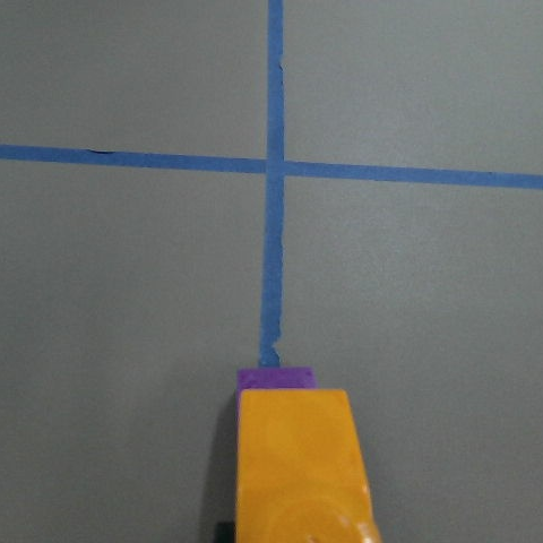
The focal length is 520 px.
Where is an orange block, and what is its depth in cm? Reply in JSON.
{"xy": [302, 487], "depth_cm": 14.5}
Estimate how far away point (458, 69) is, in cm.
33.2
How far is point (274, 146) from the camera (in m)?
0.295
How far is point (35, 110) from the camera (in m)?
0.301
